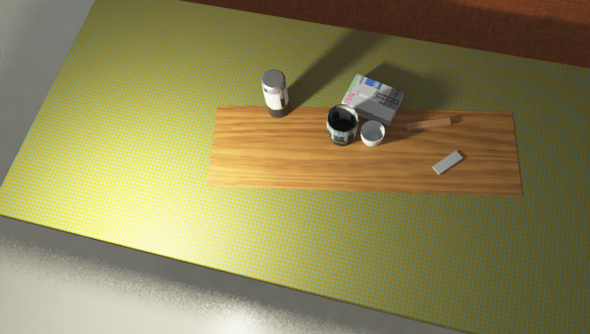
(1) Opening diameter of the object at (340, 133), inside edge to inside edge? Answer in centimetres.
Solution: About 6.6 cm.
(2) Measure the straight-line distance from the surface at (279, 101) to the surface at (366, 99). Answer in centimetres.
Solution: About 20.6 cm.
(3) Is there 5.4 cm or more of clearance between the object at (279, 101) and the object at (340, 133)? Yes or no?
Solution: Yes.
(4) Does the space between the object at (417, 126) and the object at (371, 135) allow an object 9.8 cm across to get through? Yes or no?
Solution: No.
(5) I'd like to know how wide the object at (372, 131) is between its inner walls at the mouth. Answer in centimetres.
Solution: About 5.1 cm.
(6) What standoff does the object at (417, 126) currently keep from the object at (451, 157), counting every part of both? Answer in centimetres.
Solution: About 6.6 cm.
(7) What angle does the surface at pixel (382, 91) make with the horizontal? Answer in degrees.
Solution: About 0°.
